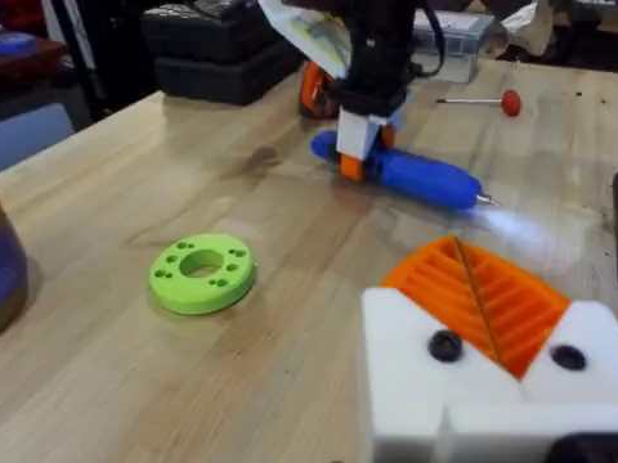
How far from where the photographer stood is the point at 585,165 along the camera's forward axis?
550 mm

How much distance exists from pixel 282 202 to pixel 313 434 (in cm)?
27.3

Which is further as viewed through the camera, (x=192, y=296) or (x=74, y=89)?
(x=74, y=89)

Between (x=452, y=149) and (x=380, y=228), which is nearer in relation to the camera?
(x=380, y=228)

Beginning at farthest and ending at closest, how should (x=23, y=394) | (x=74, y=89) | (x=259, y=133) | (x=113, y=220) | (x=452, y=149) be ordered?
(x=74, y=89) > (x=259, y=133) > (x=452, y=149) > (x=113, y=220) > (x=23, y=394)

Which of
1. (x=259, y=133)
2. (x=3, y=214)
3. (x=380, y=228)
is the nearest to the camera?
(x=3, y=214)

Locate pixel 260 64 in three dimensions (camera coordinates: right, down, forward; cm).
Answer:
(-7.4, -26.1, 74.4)

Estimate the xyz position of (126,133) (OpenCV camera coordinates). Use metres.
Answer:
(-0.255, -0.138, 0.681)

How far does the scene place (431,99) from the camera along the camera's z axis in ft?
2.41

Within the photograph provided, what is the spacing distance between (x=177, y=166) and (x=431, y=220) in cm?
32.2

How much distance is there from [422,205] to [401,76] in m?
0.14

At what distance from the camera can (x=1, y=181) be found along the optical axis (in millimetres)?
587

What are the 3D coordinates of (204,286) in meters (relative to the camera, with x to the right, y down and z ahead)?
(-0.085, 0.045, 0.390)

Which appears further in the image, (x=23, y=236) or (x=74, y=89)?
(x=74, y=89)

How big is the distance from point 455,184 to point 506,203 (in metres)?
0.07

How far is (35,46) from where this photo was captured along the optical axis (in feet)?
4.65

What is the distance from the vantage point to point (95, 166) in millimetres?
608

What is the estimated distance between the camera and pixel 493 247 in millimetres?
439

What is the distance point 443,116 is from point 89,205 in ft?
1.59

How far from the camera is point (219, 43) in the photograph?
694 mm

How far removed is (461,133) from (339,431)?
46.7 cm

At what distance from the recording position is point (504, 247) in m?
0.44

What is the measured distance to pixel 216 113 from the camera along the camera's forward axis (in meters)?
0.72
